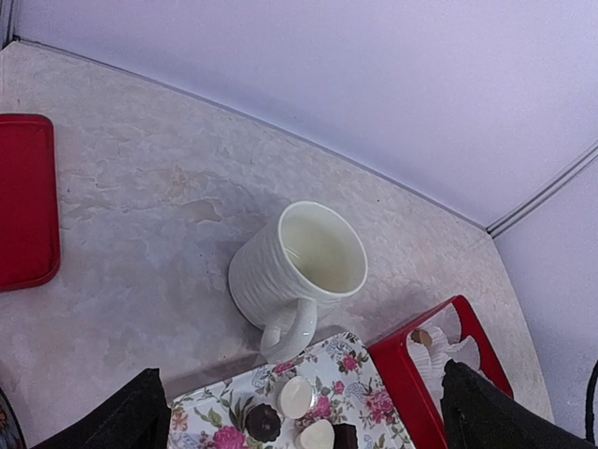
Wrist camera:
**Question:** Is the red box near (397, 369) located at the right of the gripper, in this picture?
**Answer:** yes

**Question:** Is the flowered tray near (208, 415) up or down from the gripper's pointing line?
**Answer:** down

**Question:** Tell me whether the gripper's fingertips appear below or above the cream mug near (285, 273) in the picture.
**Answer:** below

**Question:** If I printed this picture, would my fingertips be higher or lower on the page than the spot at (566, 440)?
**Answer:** higher

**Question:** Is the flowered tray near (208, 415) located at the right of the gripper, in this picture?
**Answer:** no

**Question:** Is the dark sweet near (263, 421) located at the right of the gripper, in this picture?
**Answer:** no

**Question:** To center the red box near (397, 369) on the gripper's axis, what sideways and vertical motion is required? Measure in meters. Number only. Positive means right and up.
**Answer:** 0.09, -0.17

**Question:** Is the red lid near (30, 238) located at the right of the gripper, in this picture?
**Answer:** no

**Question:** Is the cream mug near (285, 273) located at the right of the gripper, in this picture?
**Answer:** no

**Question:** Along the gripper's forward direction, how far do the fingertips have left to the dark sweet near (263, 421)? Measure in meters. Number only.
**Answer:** 0.07

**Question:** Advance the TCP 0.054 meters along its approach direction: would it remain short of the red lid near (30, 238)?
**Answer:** yes

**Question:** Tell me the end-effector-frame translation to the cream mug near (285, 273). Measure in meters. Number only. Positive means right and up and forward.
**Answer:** -0.01, -0.05, 0.13

